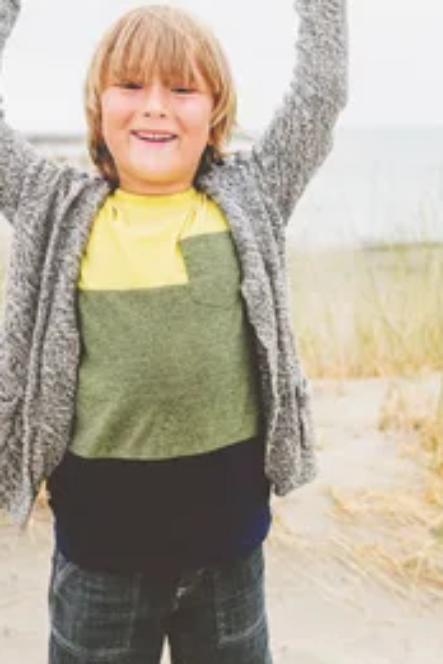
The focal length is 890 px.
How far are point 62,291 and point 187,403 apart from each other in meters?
0.26

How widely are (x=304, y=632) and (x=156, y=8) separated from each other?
5.89 feet

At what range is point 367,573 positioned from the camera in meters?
2.73

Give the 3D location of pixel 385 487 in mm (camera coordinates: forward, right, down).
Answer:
(3129, 586, 552)

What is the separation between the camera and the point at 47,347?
4.65ft

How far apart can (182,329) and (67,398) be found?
21cm

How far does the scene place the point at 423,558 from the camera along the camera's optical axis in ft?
8.98

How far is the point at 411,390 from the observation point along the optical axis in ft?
12.8

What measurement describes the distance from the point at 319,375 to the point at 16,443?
322cm

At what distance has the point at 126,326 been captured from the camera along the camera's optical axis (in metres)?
1.41

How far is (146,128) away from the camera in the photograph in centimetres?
143

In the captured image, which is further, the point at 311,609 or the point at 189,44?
the point at 311,609

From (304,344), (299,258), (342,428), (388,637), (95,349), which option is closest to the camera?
(95,349)

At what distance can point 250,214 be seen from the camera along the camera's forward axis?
58.7 inches

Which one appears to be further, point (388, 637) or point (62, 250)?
point (388, 637)

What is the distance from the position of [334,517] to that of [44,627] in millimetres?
1000

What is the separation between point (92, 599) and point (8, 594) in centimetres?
130

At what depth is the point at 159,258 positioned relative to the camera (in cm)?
142

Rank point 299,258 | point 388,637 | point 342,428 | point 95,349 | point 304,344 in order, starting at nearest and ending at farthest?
point 95,349 → point 388,637 → point 342,428 → point 304,344 → point 299,258

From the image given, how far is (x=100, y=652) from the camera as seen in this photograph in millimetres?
1491

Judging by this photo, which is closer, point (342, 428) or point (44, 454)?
point (44, 454)

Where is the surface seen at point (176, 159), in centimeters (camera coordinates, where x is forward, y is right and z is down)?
(144, -7, -28)

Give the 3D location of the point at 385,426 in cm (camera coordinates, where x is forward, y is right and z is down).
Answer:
(363, 68, 39)
